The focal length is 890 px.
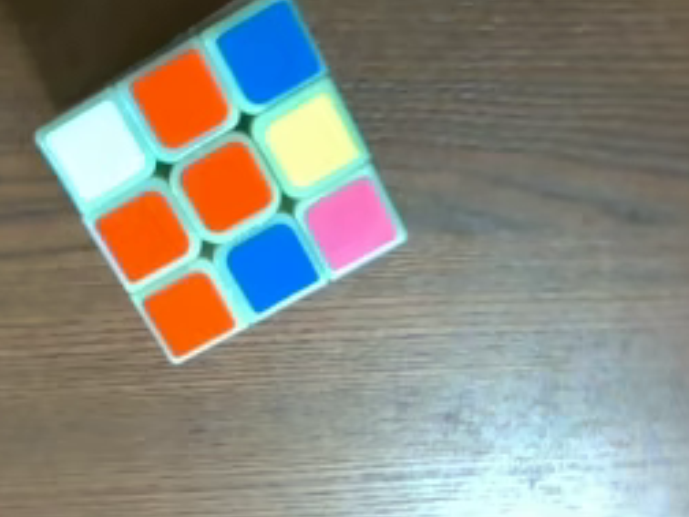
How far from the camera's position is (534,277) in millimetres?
256

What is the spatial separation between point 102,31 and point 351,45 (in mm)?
63

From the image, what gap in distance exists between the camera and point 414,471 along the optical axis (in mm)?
266

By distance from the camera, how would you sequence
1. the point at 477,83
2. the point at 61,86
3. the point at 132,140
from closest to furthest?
the point at 132,140 < the point at 61,86 < the point at 477,83

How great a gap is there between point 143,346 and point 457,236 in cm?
9.1

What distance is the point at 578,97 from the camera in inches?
9.64

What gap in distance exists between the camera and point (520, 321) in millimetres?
259

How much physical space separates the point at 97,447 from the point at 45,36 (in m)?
0.11

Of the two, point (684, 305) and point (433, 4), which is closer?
point (433, 4)

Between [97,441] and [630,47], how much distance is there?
0.586 feet

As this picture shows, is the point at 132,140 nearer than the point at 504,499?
Yes

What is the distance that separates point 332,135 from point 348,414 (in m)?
0.11

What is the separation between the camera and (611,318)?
26.4 cm

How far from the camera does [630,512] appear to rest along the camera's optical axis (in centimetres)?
28.3

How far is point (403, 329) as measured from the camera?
253mm

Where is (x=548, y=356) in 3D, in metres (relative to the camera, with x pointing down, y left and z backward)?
(0.029, -0.057, -0.264)

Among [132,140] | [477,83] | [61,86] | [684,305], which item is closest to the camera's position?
[132,140]

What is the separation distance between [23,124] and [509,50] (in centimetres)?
12.6

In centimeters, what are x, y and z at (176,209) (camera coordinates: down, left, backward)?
(-1.0, 3.4, -17.4)

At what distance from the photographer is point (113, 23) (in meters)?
0.22

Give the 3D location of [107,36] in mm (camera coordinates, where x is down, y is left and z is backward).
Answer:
(-55, 59, -217)

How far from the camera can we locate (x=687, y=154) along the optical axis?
10.05 inches

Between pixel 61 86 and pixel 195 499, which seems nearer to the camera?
pixel 61 86
